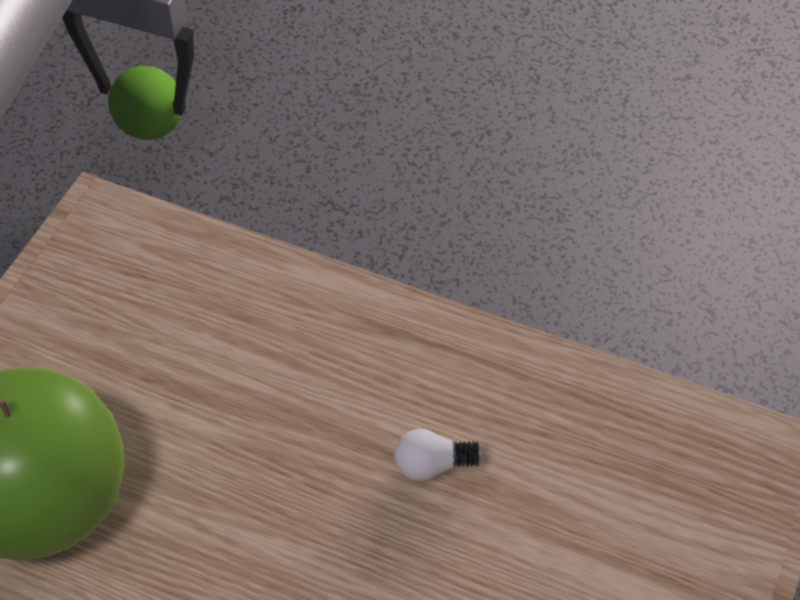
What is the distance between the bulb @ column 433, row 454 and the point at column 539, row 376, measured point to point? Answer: 76 mm
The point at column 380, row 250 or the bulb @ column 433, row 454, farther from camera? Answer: The point at column 380, row 250
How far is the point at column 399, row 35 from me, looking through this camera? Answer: 1772 mm
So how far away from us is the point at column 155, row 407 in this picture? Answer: 633 mm
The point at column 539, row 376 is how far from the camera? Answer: 646 mm
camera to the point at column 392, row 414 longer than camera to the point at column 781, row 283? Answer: No
